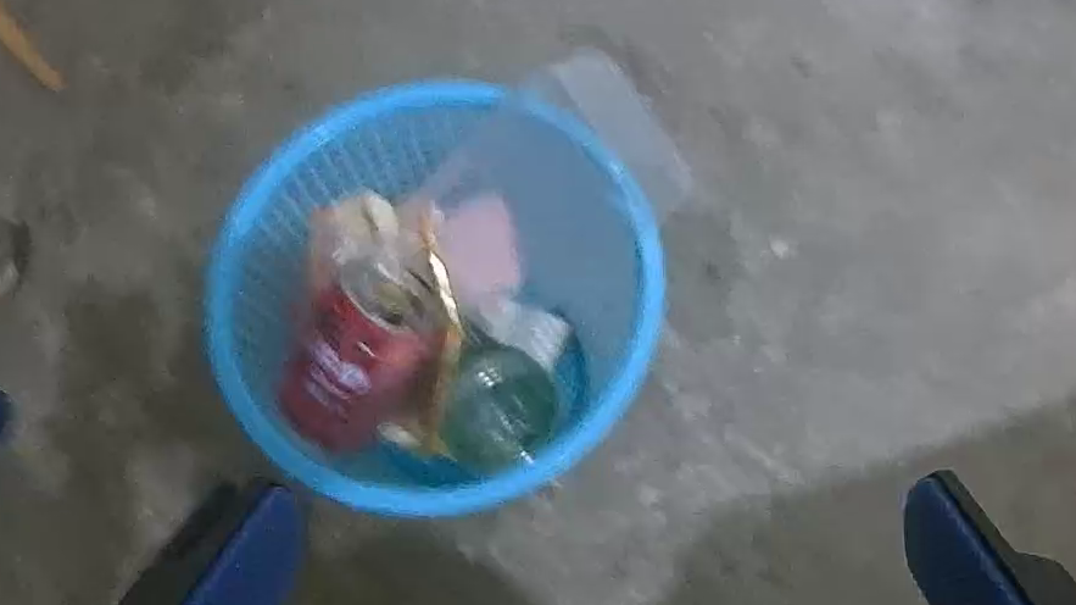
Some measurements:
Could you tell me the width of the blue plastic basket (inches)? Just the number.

9.0

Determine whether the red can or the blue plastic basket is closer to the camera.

red can

